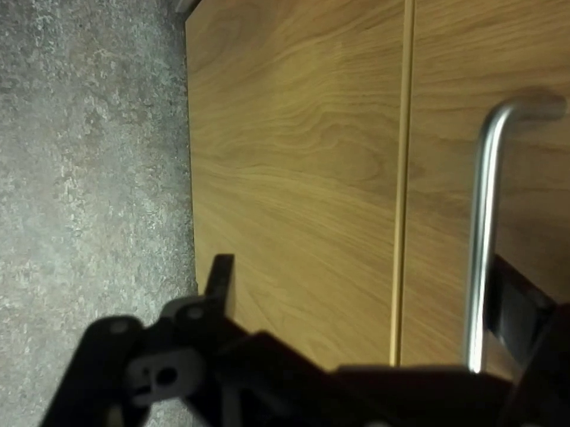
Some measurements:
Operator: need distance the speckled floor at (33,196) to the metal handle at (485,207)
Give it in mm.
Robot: approx 807 millimeters
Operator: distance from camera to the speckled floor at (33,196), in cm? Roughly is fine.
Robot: Close to 77 centimeters.
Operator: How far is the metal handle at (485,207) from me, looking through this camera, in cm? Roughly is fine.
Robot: 15 centimeters or so.
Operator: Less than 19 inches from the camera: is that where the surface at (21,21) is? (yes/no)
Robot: No
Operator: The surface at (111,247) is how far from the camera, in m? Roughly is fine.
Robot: Around 0.83 meters.
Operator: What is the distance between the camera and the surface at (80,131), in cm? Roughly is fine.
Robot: Roughly 78 centimeters.
